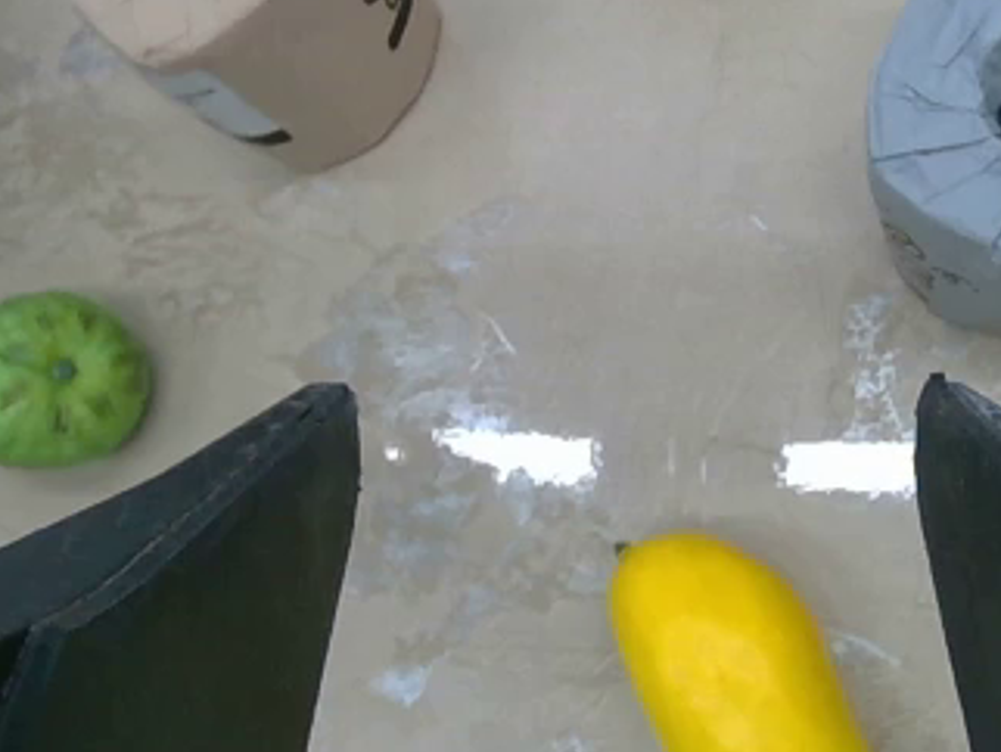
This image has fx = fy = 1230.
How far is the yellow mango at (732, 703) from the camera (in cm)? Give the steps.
Actual span ≈ 6.2 cm
Opposite edges: (658, 736), (832, 660)
Span in pixels = √((832 - 658)² + (736 - 660)²) = 190 px
Depth = focal length · actual span / span in pixels = 1230 · 6.2 / 190 = 40.1 cm
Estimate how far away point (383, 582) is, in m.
0.482
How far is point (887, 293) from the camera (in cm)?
47.1
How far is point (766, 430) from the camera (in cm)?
46.6
